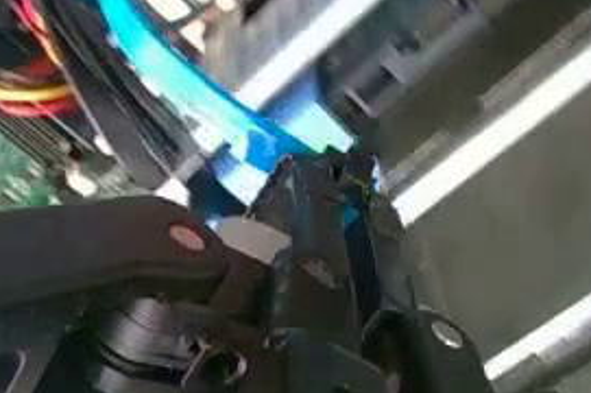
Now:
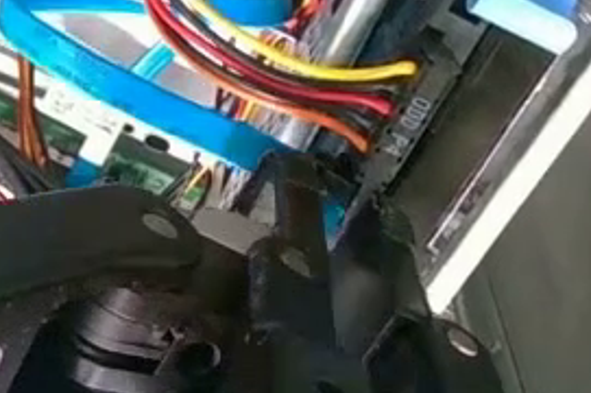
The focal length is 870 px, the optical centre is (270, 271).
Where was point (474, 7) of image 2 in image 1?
out of view
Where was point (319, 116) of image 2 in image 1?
out of view
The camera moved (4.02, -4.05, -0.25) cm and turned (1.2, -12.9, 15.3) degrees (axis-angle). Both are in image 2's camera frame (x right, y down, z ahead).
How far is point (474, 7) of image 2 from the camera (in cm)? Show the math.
Match in image 1: out of view, so can't triangulate
Estimated depth ≈ 12.9 cm
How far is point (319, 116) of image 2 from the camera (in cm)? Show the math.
Match in image 1: out of view, so can't triangulate
Estimated depth ≈ 14.8 cm
